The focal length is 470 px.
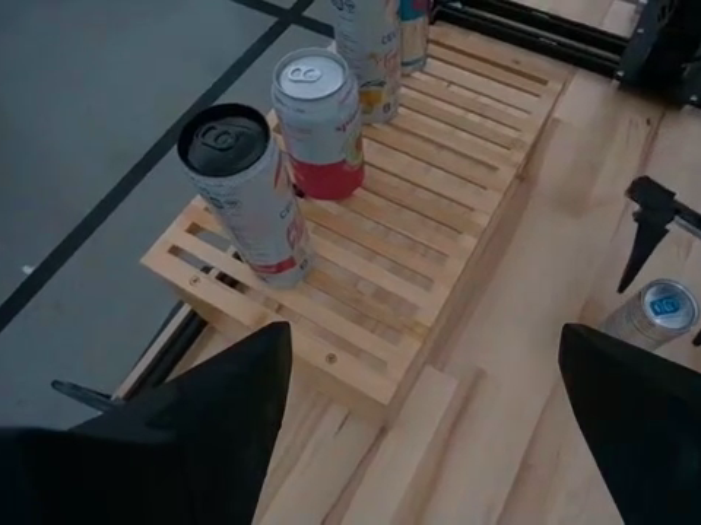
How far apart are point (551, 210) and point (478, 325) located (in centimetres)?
19.5

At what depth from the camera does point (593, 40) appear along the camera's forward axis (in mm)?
727

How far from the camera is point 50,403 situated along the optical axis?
4.667ft

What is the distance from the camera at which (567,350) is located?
0.333 feet

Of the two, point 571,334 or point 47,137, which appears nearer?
point 571,334

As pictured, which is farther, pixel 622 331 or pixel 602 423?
pixel 622 331

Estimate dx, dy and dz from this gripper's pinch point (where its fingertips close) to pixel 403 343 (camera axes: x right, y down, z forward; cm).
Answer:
(2.4, 4.5, 26.7)

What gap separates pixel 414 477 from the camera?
0.482 metres

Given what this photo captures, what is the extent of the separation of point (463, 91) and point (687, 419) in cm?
48.1

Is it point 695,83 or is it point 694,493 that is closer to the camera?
point 694,493

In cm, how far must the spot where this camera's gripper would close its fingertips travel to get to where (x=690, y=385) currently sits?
5.1

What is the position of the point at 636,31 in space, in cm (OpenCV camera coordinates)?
(43.2, -35.1, 67.9)

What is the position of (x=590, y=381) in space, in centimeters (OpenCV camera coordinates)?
(4.8, 2.4, 9.0)

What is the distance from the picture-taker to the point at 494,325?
21.47 inches

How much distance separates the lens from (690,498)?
0.064m

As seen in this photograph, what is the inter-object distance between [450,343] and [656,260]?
0.287m

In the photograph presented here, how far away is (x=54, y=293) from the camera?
159.0cm

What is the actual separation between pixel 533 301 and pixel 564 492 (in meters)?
0.211

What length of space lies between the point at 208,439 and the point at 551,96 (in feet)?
1.675

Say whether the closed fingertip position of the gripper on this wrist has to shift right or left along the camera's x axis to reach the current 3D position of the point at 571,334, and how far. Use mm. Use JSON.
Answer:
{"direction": "right", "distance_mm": 30}

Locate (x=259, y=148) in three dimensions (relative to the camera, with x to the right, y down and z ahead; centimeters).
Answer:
(-5.2, -6.7, 28.1)

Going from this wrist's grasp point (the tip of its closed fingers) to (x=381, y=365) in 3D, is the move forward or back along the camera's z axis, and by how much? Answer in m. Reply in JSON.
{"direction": "forward", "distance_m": 0.264}

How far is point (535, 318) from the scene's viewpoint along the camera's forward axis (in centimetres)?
54.4

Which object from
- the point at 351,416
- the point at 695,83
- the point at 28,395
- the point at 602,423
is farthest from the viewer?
the point at 28,395

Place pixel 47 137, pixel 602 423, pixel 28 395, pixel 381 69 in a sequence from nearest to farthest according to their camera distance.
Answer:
1. pixel 602 423
2. pixel 381 69
3. pixel 28 395
4. pixel 47 137

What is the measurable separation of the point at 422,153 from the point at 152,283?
1328mm

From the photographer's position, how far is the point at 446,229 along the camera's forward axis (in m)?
0.421
